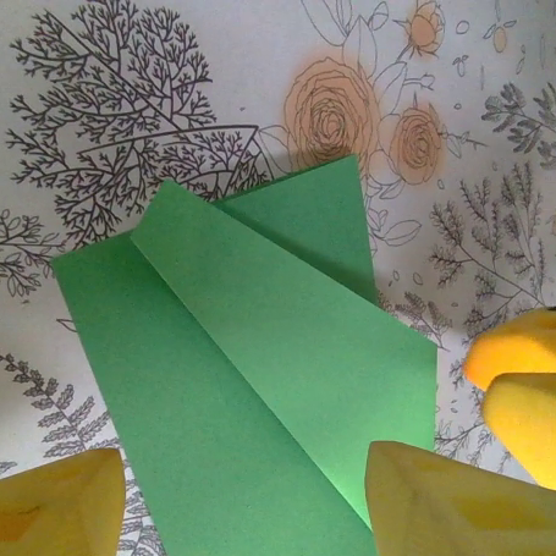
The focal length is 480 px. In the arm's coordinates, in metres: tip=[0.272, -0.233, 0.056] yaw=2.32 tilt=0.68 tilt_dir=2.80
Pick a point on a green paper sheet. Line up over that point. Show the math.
Green paper sheet: pixel (247, 512)
Where the gripper would land: (161, 409)
Error right in the picture ~ 0.026 m
Error up in the picture ~ -0.039 m
Picture right, in the arm's axes = (cos(yaw), sin(yaw)) = (cos(2.32), sin(2.32)) = (-0.681, 0.732)
Picture up, in the arm's axes = (-sin(yaw), cos(yaw)) = (-0.732, -0.681)
Move = error right * picture right + error up * picture up = 0.026 * (-0.681, 0.732) + (-0.039) * (-0.732, -0.681) = (0.011, 0.046) m
Goal = tip + move = (0.272, -0.233) + (0.011, 0.046) = (0.283, -0.187) m
Distance to move = sqrt(0.011**2 + 0.046**2) = 0.047 m
Already lined up (within 0.02 m)? 0.047 >= 0.02, so no
